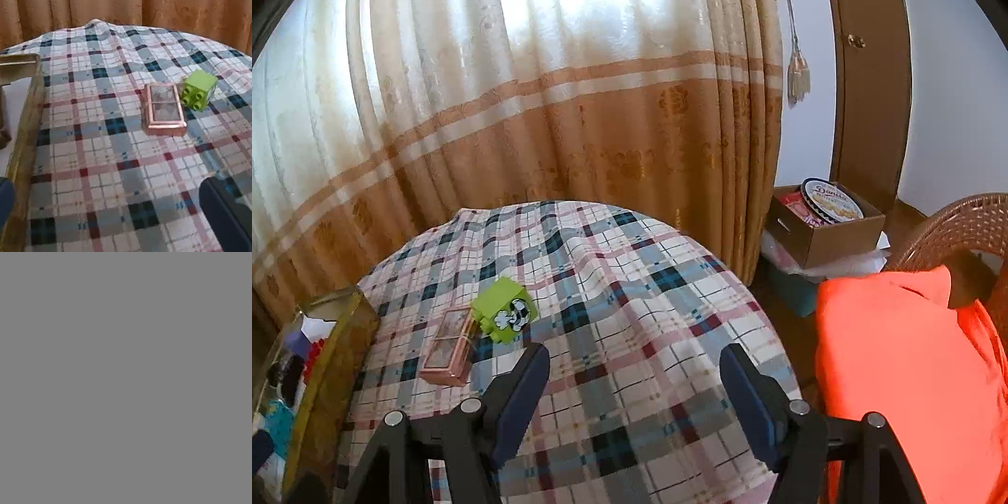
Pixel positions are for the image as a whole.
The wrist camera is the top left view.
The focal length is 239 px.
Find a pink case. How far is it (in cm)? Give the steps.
Position in the image: (163, 110)
Edge pixels: (144, 111), (182, 108)
Span in pixels = sqrt((182 - 144)^2 + (111 - 108)^2) = 38 px
Actual span: about 4.2 cm
Distance from the camera = focal length * actual span / span in pixels = 239 * 4.2 / 38 = 26.4 cm
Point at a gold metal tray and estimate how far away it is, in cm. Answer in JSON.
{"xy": [24, 127], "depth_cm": 19.5}
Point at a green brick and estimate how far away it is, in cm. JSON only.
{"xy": [198, 90], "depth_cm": 25.7}
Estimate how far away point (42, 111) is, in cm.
28.0
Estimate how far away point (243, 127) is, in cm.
24.4
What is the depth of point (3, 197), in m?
0.095
